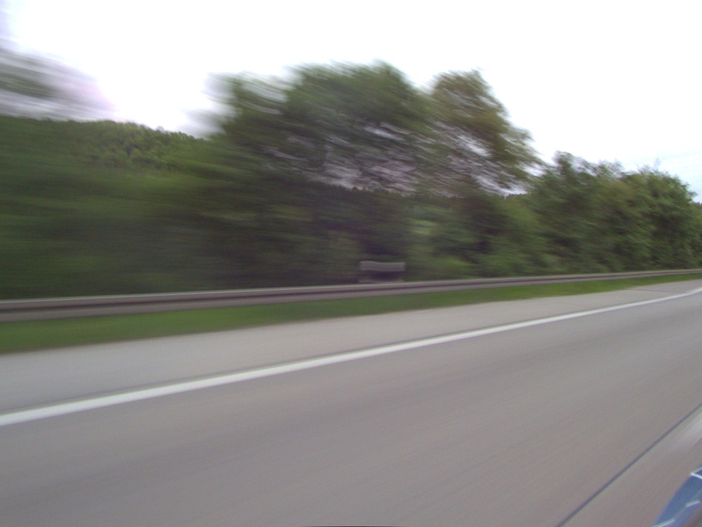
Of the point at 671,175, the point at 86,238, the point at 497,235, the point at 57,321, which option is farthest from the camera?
the point at 671,175

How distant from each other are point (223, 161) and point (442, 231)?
48.2 feet

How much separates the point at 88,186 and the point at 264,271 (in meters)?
5.39

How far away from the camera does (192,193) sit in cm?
1325

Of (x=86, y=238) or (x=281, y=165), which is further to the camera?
(x=281, y=165)

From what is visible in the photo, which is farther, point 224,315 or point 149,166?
point 149,166

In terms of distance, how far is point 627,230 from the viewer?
3766 cm

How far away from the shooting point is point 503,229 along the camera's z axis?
78.6 ft

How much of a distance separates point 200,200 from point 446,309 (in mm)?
8548

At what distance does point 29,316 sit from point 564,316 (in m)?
11.2

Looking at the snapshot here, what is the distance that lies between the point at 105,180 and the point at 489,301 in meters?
12.3

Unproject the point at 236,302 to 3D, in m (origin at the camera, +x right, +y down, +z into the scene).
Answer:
(-2.36, 0.78, 9.01)

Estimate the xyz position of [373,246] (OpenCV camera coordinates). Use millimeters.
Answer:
(922, -683, 17885)

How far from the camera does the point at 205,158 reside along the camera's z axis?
43.0ft

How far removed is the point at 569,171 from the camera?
2863 centimetres

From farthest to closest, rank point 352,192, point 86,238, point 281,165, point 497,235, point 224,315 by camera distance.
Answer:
point 497,235 > point 352,192 > point 281,165 > point 86,238 > point 224,315

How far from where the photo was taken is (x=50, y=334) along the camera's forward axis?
7150mm

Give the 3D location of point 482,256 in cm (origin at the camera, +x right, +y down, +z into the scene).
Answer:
(759, -39, 2503)

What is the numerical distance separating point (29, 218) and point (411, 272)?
13466mm

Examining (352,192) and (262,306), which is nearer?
(262,306)

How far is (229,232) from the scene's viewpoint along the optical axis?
1421 cm

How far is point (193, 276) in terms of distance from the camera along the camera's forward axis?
12964 mm

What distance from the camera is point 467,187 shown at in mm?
24795
